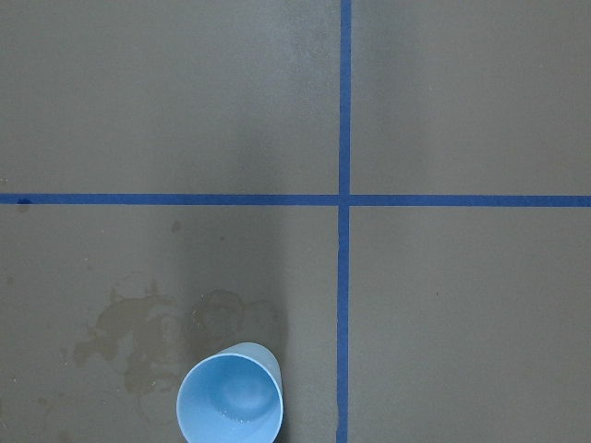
**Question:** 0.23 meters: is the surface at (493, 314) farther than that from the camera? True or false?
**Answer:** True

**Question:** What's the depth to the surface at (268, 170), in m?
**Answer:** 0.396

**Question:** Along the viewing direction, how far away is the surface at (236, 91), in m?
**Answer:** 0.401

**Question:** What's the length of the vector from the surface at (236, 91) to the surface at (268, 170), in m?
**Answer:** 0.080

**Question:** Find the real distance, not the image one, between the surface at (493, 314) and the surface at (437, 189). Give it in m.
**Answer:** 0.122

